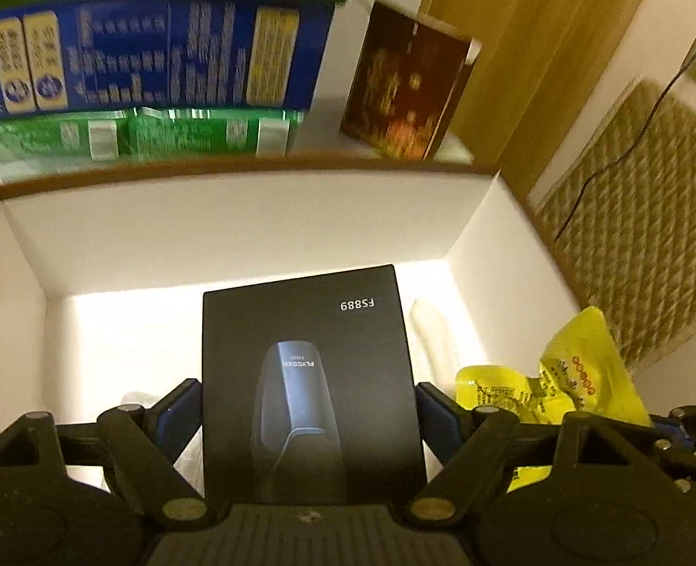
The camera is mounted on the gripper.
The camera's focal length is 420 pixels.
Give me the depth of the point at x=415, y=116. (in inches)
15.6in.
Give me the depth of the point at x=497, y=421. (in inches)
3.8in.
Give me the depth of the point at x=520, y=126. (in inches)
28.3in.
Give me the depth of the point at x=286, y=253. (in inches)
11.8in.
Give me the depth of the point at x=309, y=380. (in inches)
5.4in.
